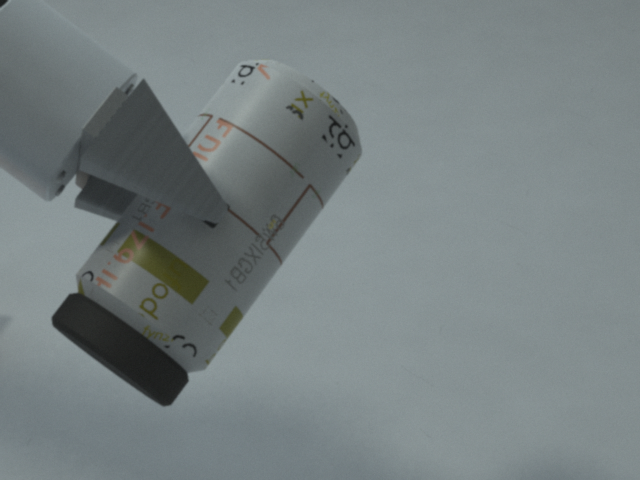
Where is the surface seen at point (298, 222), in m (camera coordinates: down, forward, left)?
(-0.007, 0.494, 0.008)

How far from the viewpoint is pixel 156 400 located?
1.597 feet

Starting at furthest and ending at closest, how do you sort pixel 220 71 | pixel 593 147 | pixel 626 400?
pixel 220 71 → pixel 593 147 → pixel 626 400

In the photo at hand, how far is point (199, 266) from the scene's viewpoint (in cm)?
47.2

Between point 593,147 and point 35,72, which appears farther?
point 593,147

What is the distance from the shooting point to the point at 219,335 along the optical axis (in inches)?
19.09

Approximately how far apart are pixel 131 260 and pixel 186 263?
2.0cm

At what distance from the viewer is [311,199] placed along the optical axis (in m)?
0.49

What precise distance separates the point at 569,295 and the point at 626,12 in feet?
1.45

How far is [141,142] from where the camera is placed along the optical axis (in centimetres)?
44.5

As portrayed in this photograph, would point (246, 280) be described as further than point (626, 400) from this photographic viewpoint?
No

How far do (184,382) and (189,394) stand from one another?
0.772 ft

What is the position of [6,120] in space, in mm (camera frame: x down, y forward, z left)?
(-42, 460, 110)

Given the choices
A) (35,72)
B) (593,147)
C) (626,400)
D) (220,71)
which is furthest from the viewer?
(220,71)

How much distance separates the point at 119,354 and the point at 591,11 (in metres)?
0.78

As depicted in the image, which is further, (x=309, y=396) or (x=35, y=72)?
(x=309, y=396)

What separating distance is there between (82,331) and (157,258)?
0.04 metres

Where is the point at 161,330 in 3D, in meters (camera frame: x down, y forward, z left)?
(0.032, 0.467, 0.056)

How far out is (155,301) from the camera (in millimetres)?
467

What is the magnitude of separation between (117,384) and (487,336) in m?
0.21

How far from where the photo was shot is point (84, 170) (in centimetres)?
45.8

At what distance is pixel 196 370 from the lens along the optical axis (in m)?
0.49

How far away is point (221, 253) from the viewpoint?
0.47 m
